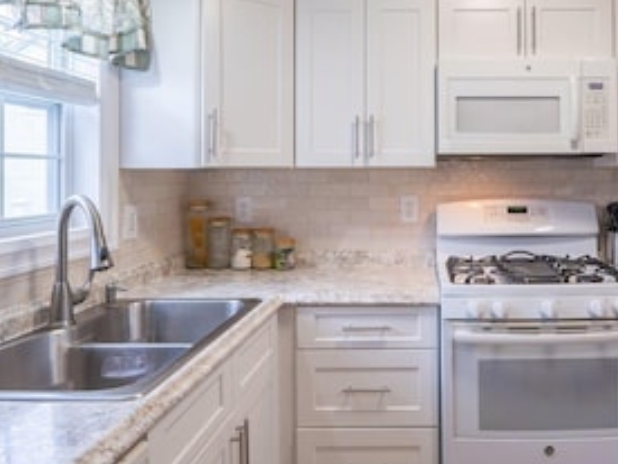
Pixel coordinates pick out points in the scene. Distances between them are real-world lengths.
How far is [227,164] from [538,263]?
54.3 inches

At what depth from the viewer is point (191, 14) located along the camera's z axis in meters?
2.28

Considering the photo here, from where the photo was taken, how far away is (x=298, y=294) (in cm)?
221

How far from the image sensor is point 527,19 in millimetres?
2180

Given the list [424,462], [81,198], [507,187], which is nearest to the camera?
[81,198]

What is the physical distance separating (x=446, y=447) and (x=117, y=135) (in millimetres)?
1719

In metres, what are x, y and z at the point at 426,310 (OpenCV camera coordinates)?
(0.46, 0.29, 2.11)

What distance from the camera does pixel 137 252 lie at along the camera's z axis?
8.37ft

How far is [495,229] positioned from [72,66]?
1.79 meters

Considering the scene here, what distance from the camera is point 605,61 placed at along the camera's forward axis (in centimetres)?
207

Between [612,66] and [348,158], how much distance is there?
47.1 inches

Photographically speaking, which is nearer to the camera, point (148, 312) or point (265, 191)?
point (148, 312)

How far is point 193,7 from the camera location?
227 cm

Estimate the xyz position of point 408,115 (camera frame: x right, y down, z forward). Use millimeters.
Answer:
(442, -507, 2359)

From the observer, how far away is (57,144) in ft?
7.37

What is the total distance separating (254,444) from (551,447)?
40.4 inches

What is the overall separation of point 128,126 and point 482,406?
1.73 m

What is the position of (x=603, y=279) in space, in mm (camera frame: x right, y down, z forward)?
(1120, 185, 1982)

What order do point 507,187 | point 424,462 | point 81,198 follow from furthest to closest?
point 507,187 > point 424,462 > point 81,198

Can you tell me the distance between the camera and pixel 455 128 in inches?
88.1

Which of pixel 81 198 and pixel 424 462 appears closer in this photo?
pixel 81 198

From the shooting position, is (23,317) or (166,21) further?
(166,21)

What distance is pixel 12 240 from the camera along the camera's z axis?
1.89 m
